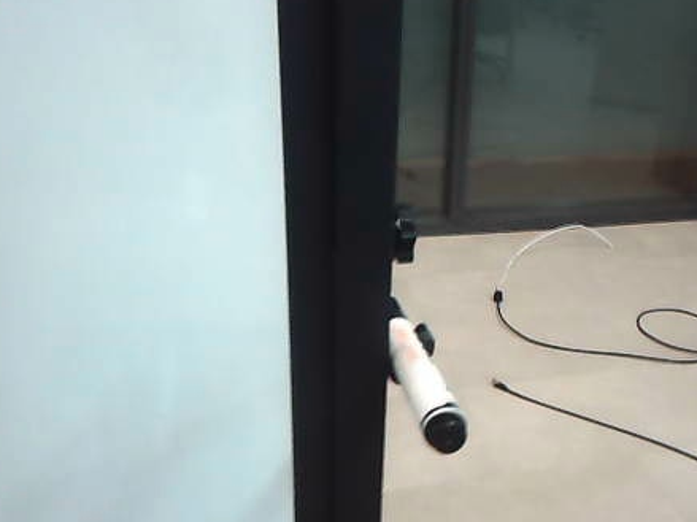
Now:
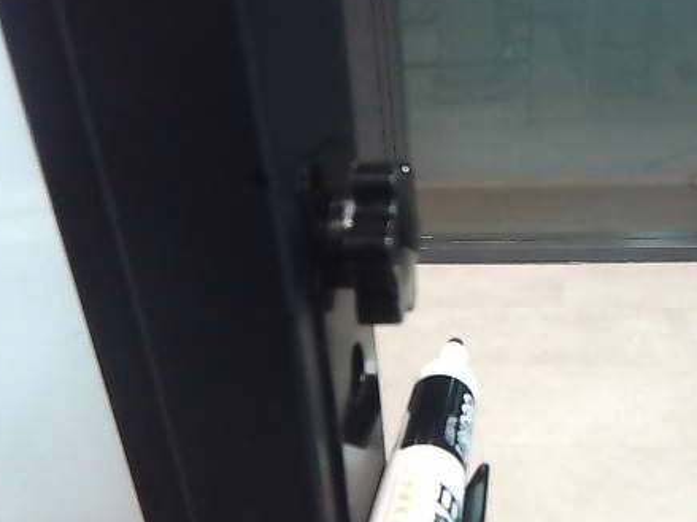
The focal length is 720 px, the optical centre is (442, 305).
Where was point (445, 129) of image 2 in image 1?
hidden
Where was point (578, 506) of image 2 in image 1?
hidden
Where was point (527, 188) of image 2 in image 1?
hidden
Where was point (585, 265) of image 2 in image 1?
hidden
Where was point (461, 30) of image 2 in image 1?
hidden
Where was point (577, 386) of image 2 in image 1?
hidden
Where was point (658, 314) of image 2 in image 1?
hidden
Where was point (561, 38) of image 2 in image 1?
hidden
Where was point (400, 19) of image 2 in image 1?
out of view
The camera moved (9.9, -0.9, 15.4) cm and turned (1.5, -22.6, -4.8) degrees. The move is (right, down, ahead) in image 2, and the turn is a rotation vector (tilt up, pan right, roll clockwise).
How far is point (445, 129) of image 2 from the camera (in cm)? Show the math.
In image 1: hidden, so can't triangulate
Estimated depth ≈ 210.5 cm
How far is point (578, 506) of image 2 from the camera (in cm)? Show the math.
In image 1: hidden, so can't triangulate
Estimated depth ≈ 130.5 cm
